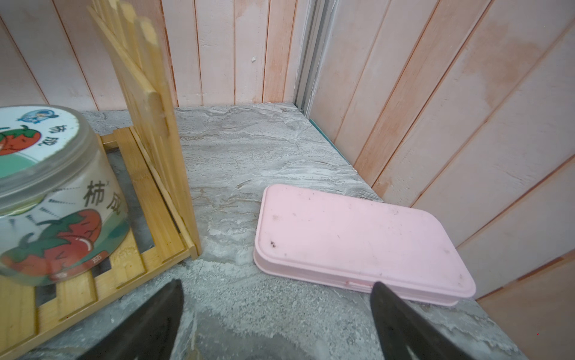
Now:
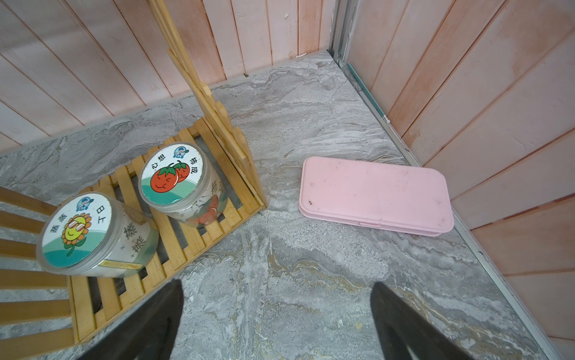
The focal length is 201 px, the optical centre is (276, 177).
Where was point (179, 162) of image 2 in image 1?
[23, 128]
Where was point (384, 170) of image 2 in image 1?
[370, 208]
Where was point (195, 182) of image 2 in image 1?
[37, 159]
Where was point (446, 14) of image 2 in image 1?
[407, 62]
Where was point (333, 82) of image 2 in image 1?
[298, 124]
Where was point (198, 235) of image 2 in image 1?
[29, 306]
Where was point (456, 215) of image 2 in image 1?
hidden
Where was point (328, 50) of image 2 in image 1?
[292, 103]
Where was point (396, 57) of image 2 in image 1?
[360, 108]
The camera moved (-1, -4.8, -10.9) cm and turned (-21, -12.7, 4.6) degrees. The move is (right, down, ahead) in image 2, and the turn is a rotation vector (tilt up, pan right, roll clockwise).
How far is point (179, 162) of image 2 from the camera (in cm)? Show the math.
Match in image 1: (23, 128)
Lens distortion: small
Corrected for the turn = (23, 128) rotated by (21, 12.7, -4.6) degrees = (86, 79)
Shift in x = 86 - 179 = -93 px
Pixels from centre = 86 - 276 = -190 px
Depth = (focal length × move right - pixels from centre × move ahead) / shift = (201 × (-1) - (-190) × (-10.9)) / (-93) = (-201 - 2071) / (-93) = -2272 / (-93) = 24.4 cm
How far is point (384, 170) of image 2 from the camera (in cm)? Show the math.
Match in image 1: (370, 208)
Lens distortion: small
Corrected for the turn = (370, 208) rotated by (21, 12.7, -4.6) degrees = (434, 121)
Shift in x = 434 - 384 = 50 px
Pixels from centre = 434 - 276 = 158 px
Depth = (focal length × move right - pixels from centre × move ahead) / shift = (201 × (-1) - 158 × (-10.9)) / 50 = (-201 - (-1722.2)) / 50 = 1521.2 / 50 = 30.4 cm
